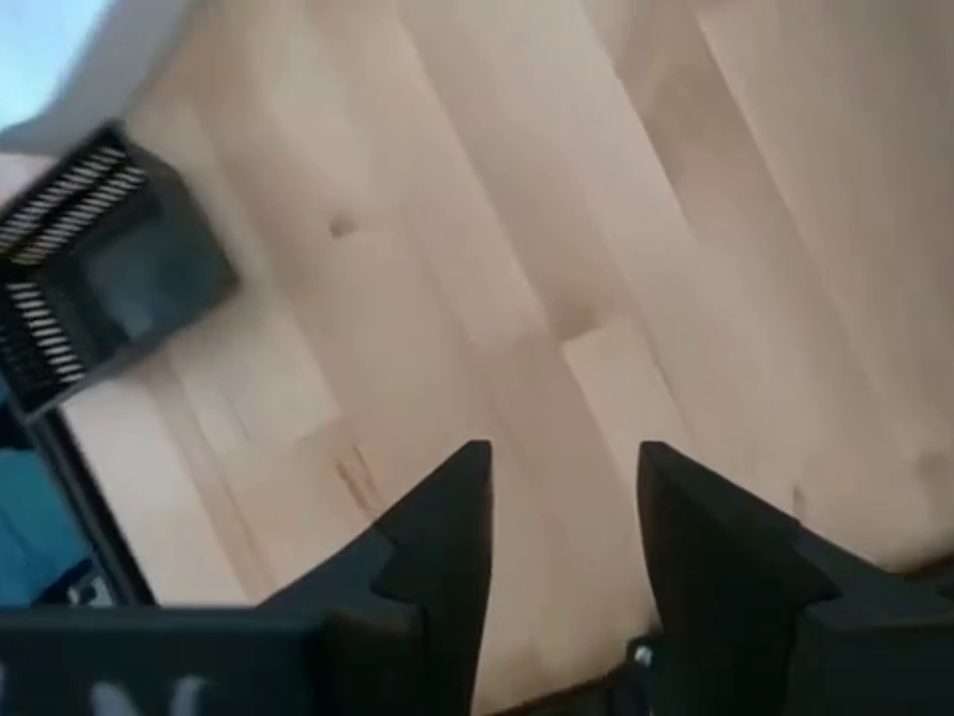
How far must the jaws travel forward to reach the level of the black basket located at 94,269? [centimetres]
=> Around 31.8 centimetres forward.
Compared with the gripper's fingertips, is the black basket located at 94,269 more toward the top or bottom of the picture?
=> The black basket located at 94,269 is nearer the top of the picture than the gripper's fingertips.
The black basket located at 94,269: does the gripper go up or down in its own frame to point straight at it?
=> Go down.
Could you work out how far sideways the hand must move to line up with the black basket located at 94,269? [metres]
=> 0.283 metres to the left or so.
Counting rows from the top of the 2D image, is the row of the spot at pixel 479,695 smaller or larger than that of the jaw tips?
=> The row number is larger for the spot at pixel 479,695.
